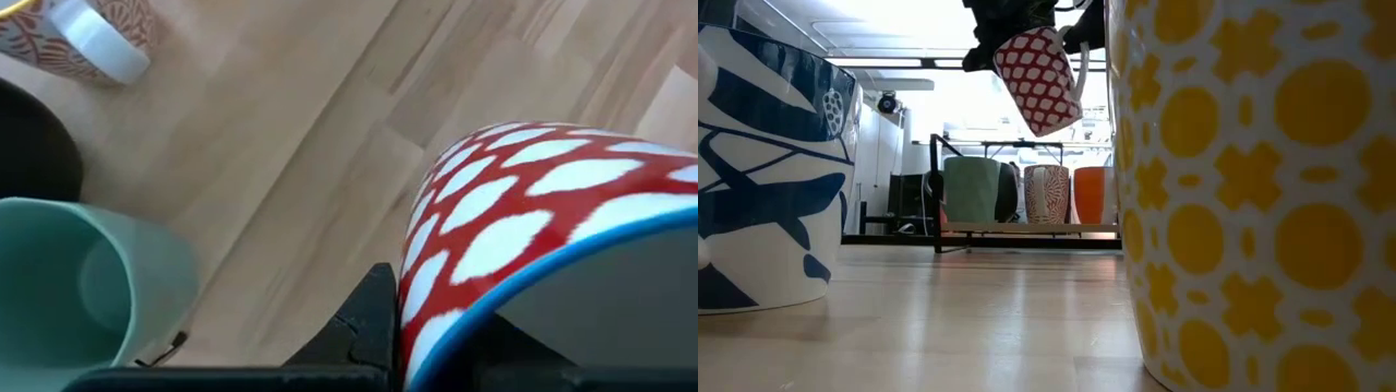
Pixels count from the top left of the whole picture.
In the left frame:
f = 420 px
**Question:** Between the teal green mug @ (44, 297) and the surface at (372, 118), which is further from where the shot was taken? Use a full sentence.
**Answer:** Of the surface at (372, 118) and the teal green mug @ (44, 297), the more remote from the camera is the surface at (372, 118).

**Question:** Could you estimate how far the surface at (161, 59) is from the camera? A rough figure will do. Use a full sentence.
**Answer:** The estimated depth of the surface at (161, 59) from the camera is 28 centimeters.

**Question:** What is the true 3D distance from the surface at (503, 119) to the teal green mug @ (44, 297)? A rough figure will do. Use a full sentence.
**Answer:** Measured point to point, the surface at (503, 119) and the teal green mug @ (44, 297) are 32 centimeters apart.

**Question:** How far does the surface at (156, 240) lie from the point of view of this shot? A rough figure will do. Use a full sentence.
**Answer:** The depth of the surface at (156, 240) is 22 centimeters.

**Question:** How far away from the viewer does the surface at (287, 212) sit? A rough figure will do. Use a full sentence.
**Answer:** From the lens, the surface at (287, 212) is about 32 centimeters away.

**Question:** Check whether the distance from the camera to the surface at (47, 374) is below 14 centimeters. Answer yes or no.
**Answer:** no

